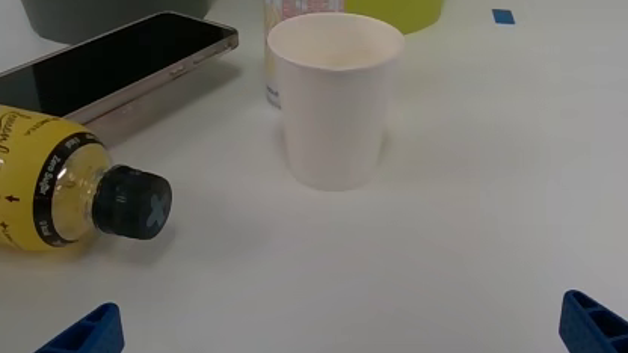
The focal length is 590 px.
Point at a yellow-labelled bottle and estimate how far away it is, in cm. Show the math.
Location: (41, 193)
Edges: (76, 122), (76, 243)
Span in pixels = 243 - 122 = 121 px
Physical span ~ 5.5 cm
Distance from the camera = focal length * physical span / span in pixels = 590 * 5.5 / 121 = 26.8 cm
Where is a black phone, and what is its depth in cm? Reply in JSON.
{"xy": [112, 65], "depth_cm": 36.3}
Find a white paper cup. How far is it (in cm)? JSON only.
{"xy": [332, 95], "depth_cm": 29.4}
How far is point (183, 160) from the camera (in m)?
0.356
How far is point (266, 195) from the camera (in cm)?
33.3
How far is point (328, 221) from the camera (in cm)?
31.6
